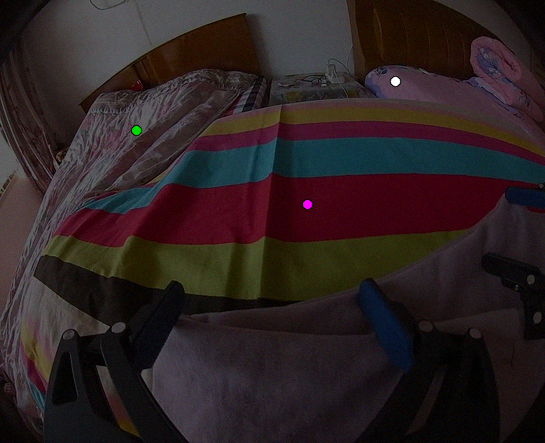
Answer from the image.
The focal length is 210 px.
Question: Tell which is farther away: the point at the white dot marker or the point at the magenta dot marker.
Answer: The point at the white dot marker.

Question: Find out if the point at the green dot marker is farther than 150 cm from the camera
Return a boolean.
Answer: False

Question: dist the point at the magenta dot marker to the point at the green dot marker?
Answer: 111.0 cm.

